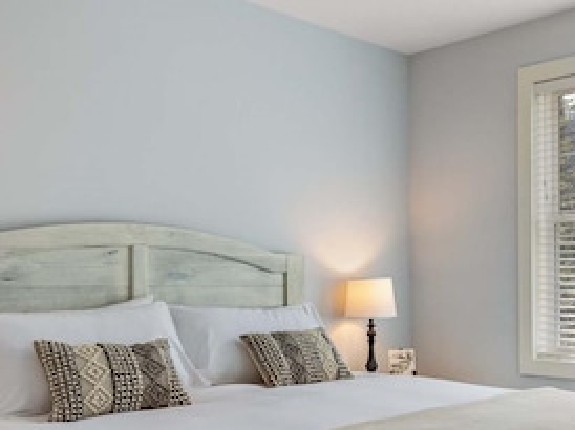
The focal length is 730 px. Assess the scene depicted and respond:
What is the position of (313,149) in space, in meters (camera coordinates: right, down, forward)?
(0.15, -0.36, 4.25)

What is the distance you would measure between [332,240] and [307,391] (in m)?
1.50

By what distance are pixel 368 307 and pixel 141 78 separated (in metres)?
1.69

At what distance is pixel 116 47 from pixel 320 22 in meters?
1.30

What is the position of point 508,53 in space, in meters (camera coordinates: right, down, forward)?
(1.27, -0.91, 4.30)

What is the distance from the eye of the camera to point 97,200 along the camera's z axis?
331 cm

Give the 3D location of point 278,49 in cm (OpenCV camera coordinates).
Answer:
(-5, -88, 411)

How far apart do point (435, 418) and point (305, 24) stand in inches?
106

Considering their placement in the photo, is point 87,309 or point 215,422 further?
point 87,309

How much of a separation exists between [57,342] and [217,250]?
121 centimetres

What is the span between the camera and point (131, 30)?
3.50 meters

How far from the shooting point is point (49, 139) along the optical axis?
3.18m

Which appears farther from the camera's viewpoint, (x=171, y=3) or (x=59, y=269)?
(x=171, y=3)

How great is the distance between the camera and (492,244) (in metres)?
4.26

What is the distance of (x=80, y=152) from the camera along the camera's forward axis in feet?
10.7

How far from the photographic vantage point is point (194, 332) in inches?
126

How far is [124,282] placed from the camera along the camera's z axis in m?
3.26

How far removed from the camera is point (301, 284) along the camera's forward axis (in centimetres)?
397

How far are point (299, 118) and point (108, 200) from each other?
131 centimetres

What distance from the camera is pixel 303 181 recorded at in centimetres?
418

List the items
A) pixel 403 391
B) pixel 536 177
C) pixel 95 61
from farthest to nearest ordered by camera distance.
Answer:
pixel 536 177, pixel 95 61, pixel 403 391

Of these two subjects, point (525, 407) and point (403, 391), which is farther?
point (403, 391)

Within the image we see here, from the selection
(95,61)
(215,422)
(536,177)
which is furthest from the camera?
(536,177)
